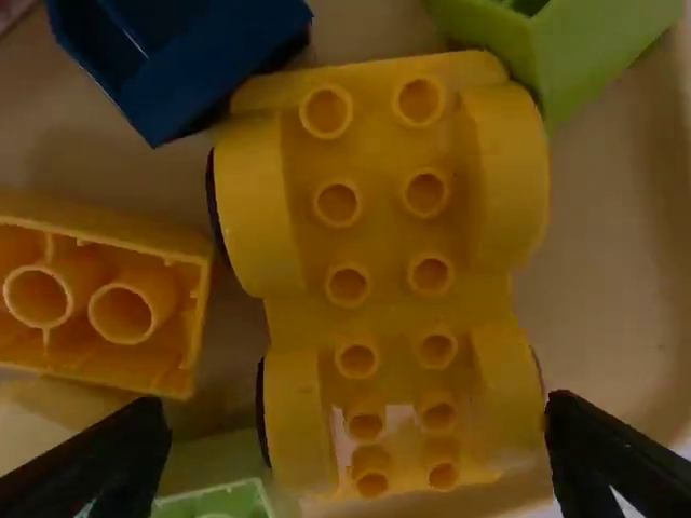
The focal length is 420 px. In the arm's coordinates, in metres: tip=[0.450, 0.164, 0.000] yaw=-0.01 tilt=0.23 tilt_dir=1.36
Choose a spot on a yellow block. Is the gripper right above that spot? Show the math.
Yellow block: at (96, 296)
Going straight down, the gripper lands at: (356, 416)
Error right in the image ≈ -0.051 m
Error up in the image ≈ 0.029 m
Image right, in the arm's axes = (cos(yaw), sin(yaw)) = (cos(-0.01), sin(-0.01)) = (1.000, -0.010)
Image up, in the arm's axes = (-sin(yaw), cos(yaw)) = (0.010, 1.000)
Move = error right · image right + error up · image up = -0.051 · (1.000, -0.010) + 0.029 · (0.010, 1.000) = (-0.051, 0.030) m
Target = tip + move = (0.450, 0.164) + (-0.051, 0.030) = (0.399, 0.194) m
Distance to move = √((-0.051)² + 0.030²) = 0.059 m
Lined up (within 0.02 m)? 0.059 ≥ 0.02, so no
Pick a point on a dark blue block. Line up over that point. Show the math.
Dark blue block: at (178, 53)
Going straight down, the gripper lands at: (356, 416)
Error right in the image ≈ -0.028 m
Error up in the image ≈ 0.072 m
Image right, in the arm's axes = (cos(yaw), sin(yaw)) = (cos(-0.01), sin(-0.01)) = (1.000, -0.010)
Image up, in the arm's axes = (-sin(yaw), cos(yaw)) = (0.010, 1.000)
Move = error right · image right + error up · image up = -0.028 · (1.000, -0.010) + 0.072 · (0.010, 1.000) = (-0.027, 0.072) m
Target = tip + move = (0.450, 0.164) + (-0.027, 0.072) = (0.423, 0.236) m
Distance to move = √((-0.027)² + 0.072²) = 0.077 m
Lined up already (within 0.02 m)? 0.077 ≥ 0.02, so no
